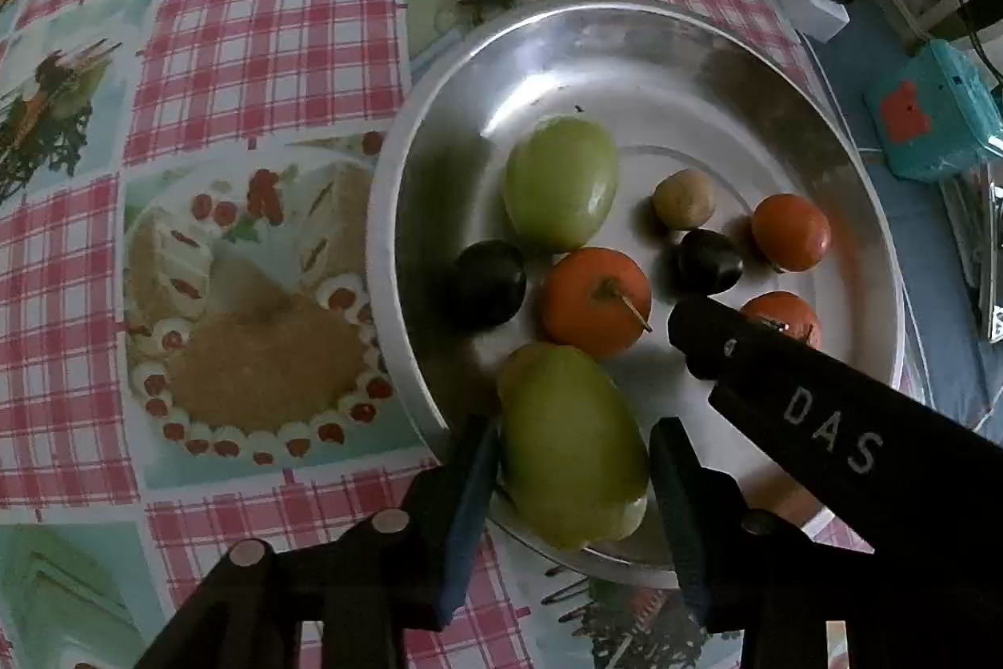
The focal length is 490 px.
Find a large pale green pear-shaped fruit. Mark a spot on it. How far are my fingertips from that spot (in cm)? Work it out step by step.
Where the fingertips would meet: at (567, 426), depth ~ 13.1 cm
Large pale green pear-shaped fruit: at (570, 442), depth ~ 10.0 cm
Ahead = object depth - fingertip depth = 10.0 - 13.1 = -3.1 cm
Right of the fingertips ~ 0.1 cm
Down from the fingertips ~ -0.4 cm
Straight-line distance = sqrt(ahead**2 + right**2 + down**2) = sqrt((-3.1)**2 + 0.1**2 + (-0.4)**2) = 3.1 cm
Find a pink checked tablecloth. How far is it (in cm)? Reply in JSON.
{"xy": [256, 0], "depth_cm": 16.0}
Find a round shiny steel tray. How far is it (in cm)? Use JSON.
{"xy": [720, 54], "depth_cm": 20.7}
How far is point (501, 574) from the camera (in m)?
0.148
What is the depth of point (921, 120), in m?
0.248
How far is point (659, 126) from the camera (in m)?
0.212
